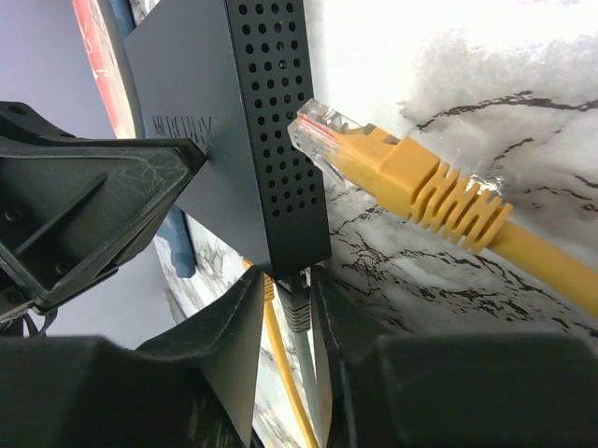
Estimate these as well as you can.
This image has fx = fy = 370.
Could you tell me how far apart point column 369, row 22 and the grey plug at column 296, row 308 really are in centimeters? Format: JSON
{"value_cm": 10.1}
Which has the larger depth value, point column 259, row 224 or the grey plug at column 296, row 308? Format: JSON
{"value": "grey plug at column 296, row 308"}
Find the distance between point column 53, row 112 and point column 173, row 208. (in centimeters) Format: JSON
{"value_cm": 34.7}
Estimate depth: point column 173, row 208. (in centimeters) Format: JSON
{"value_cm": 33.2}
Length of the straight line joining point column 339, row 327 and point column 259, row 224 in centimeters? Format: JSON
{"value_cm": 5.2}
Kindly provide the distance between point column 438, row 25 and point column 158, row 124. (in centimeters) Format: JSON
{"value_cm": 16.9}
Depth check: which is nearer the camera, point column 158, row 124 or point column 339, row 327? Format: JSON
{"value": "point column 339, row 327"}
